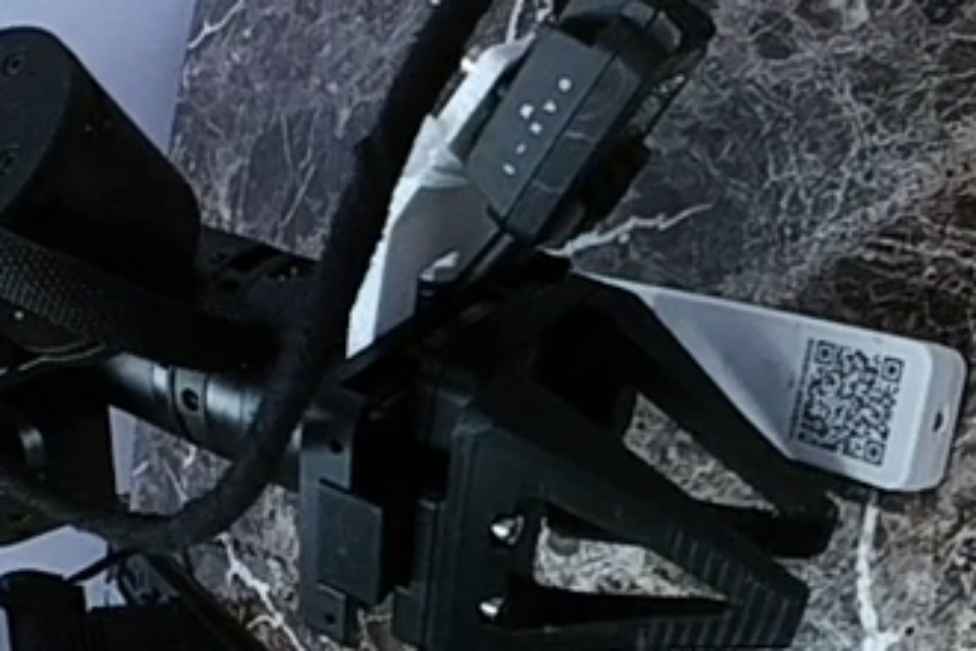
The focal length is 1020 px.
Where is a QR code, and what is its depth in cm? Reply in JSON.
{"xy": [847, 389], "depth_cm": 23.7}
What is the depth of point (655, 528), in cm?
19.8
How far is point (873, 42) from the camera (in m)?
0.25
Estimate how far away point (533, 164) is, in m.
0.18
